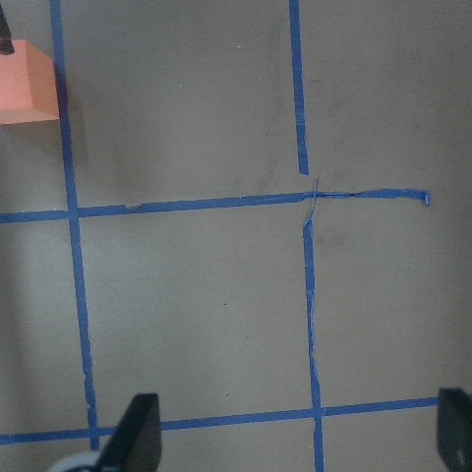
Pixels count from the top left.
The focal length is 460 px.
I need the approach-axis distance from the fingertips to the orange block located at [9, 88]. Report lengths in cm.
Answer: 26.1
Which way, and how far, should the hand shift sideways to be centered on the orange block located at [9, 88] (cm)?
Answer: 23.9 to the left
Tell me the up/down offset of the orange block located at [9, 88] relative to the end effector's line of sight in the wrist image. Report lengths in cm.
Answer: 16.3 up
